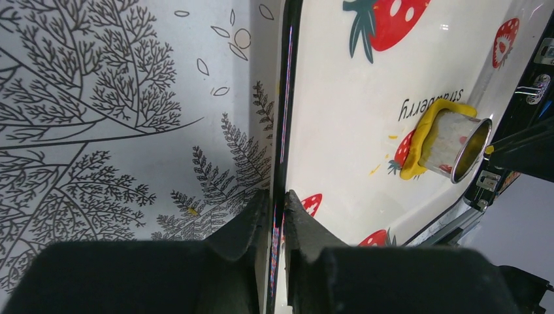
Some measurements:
| the spot at 193,138 distance to camera | 0.110 m. |
| distance the spot at 393,104 to the spot at 193,138 | 0.144 m. |
| the spot at 209,174 z distance from camera | 0.123 m. |
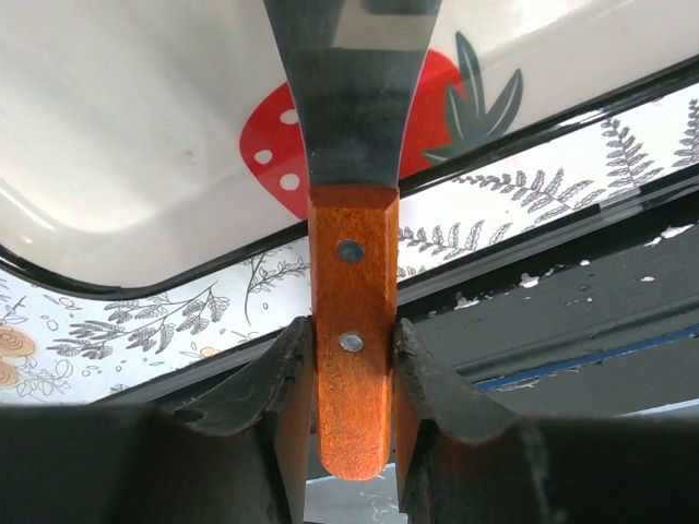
| the spot at 403,382 distance to camera | 0.094 m. |
| distance the spot at 108,305 to the spot at 595,118 | 0.199 m. |
| the spot at 692,395 z distance from camera | 0.224 m. |
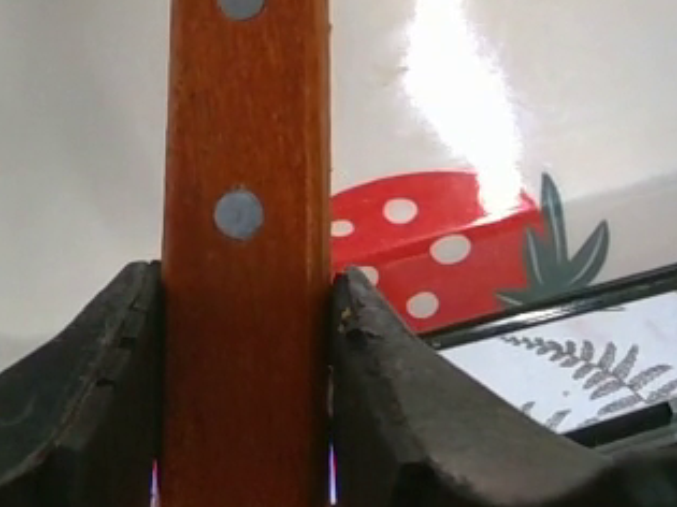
| the spot at 551,276 distance to camera | 0.223 m. |
| distance the spot at 379,271 to the spot at 82,41 | 0.089 m. |
| the spot at 379,271 z distance from camera | 0.228 m. |
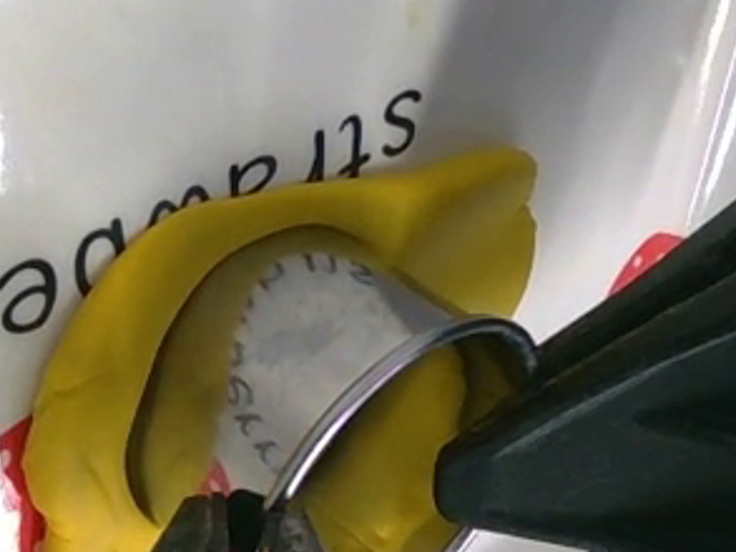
| the spot at 709,204 distance to camera | 0.280 m. |
| distance the spot at 450,33 to the spot at 300,166 | 0.033 m. |
| the spot at 300,166 z distance from camera | 0.162 m. |
